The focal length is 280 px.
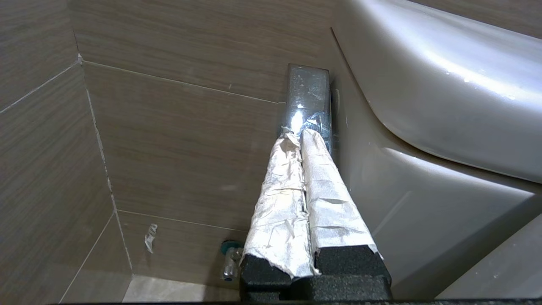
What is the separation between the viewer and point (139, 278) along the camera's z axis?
77.4 centimetres

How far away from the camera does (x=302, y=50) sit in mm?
381

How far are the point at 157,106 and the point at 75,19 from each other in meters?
0.15

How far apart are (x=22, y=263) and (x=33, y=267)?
27mm

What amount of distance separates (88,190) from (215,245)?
31.2cm

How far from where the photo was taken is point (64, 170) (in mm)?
411

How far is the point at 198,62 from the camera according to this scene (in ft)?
1.28

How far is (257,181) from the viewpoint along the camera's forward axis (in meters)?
0.54

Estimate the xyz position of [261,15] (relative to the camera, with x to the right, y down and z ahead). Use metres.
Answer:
(-0.012, -0.177, 0.351)

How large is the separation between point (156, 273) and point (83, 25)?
0.64 meters

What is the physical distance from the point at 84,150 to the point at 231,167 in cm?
24.3

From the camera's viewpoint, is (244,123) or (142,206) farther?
(142,206)

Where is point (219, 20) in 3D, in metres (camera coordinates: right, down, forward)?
(-0.066, -0.172, 0.353)

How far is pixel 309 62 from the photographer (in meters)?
0.39

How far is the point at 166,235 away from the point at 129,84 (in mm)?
380

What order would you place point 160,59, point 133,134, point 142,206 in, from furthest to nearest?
point 142,206 > point 133,134 > point 160,59

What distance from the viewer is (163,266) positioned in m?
0.74

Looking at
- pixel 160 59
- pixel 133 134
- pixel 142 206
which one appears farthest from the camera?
pixel 142 206

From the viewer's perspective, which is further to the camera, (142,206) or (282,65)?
(142,206)

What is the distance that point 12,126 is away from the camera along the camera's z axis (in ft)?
1.01

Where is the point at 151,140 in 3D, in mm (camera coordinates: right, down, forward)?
(-206, -26, 476)

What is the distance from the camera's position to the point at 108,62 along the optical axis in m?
0.39
